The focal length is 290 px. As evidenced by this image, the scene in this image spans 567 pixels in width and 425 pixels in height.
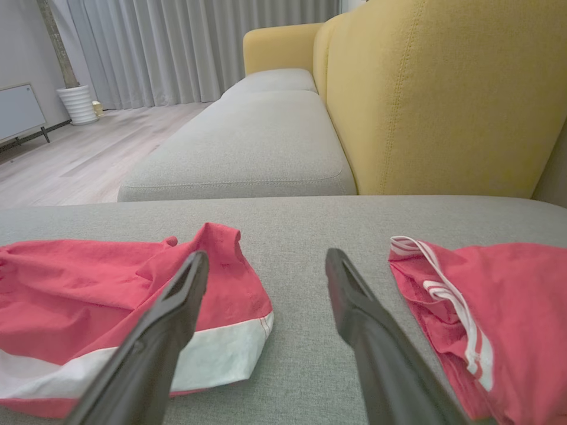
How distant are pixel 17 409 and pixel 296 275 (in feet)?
0.80

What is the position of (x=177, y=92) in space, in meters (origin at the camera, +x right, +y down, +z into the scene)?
(-1.339, -1.513, 3.696)

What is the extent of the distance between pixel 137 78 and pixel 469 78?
4073 mm

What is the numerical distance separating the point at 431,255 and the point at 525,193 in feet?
1.47

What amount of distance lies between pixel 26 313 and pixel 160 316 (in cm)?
22.8

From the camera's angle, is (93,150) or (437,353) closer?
(437,353)

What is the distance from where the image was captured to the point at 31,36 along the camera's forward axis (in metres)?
2.68

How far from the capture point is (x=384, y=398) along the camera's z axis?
0.198ft

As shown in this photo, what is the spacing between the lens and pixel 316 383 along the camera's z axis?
0.20 metres

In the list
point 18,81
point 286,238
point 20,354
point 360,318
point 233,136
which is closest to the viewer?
point 360,318

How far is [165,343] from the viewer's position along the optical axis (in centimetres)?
6.9

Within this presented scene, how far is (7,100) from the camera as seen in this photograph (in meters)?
2.08

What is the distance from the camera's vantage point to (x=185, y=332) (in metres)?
0.08

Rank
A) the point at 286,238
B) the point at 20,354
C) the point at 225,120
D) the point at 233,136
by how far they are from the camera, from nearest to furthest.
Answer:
1. the point at 20,354
2. the point at 286,238
3. the point at 233,136
4. the point at 225,120

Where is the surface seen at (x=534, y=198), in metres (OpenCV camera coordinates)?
(0.474, -0.027, 0.572)

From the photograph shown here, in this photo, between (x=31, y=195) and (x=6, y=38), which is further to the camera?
(x=6, y=38)

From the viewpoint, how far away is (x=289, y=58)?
264.5 centimetres

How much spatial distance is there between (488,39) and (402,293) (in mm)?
413

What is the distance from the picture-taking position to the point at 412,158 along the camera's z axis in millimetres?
540

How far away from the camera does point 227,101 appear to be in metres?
1.37

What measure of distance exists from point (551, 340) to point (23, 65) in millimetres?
3850

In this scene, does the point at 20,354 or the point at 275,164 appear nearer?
the point at 20,354

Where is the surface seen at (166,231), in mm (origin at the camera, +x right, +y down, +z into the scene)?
(-156, 25, 375)
